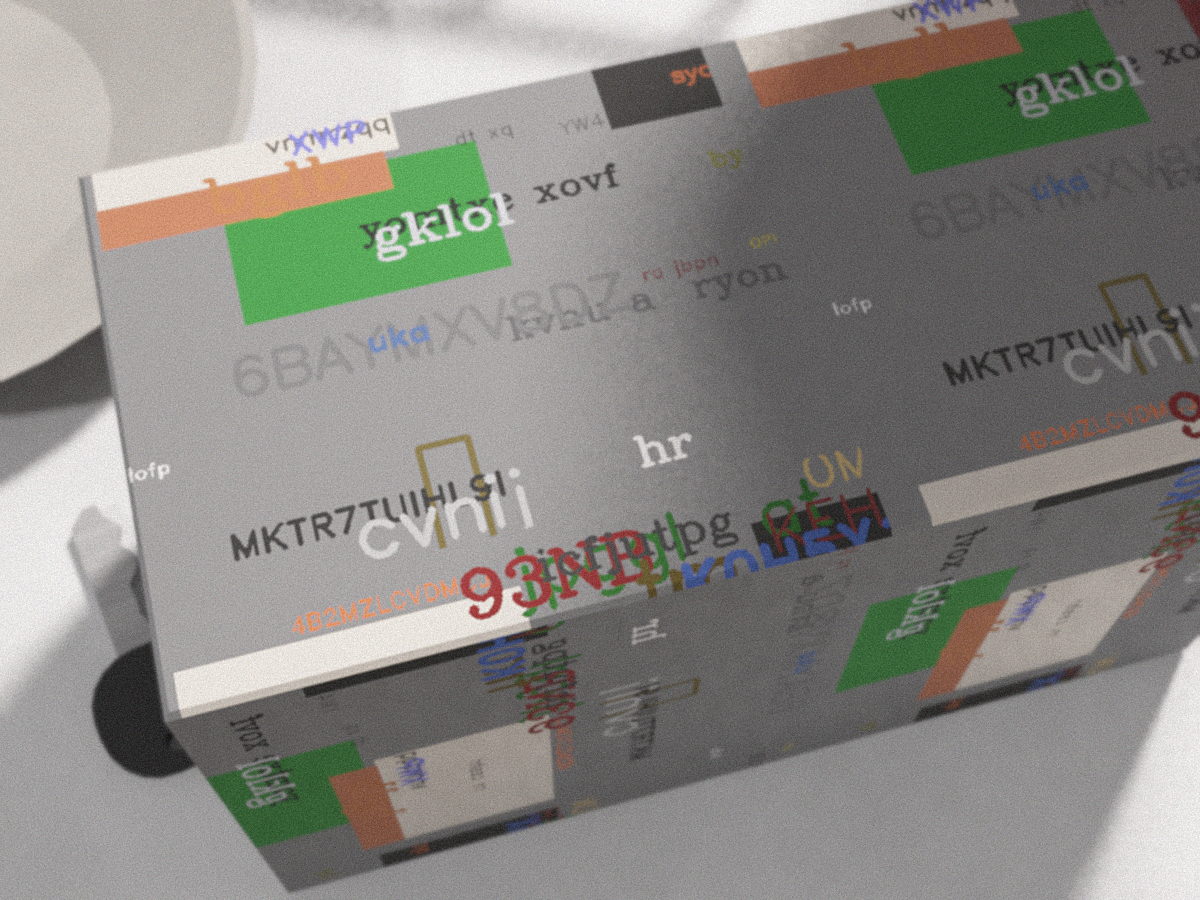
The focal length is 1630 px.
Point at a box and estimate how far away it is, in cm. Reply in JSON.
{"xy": [660, 415], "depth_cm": 20.7}
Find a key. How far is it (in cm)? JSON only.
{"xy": [133, 670], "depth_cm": 28.2}
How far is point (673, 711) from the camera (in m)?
0.238
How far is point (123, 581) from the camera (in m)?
0.290
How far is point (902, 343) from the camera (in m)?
0.212
